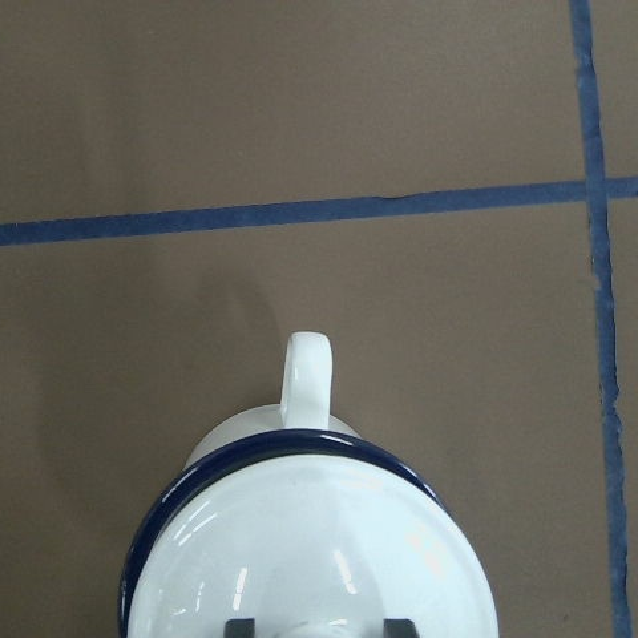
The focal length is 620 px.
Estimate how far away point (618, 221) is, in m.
0.289
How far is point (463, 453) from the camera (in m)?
0.289
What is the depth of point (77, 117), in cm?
27.9
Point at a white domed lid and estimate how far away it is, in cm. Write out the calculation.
Position in the image: (322, 545)
Edge pixels: (152, 545), (469, 545)
Apparent size = 469 - 152 = 317 px
Real size ≈ 8.5 cm
Distance = focal length * real size / apparent size = 620 * 8.5 / 317 = 16.6 cm
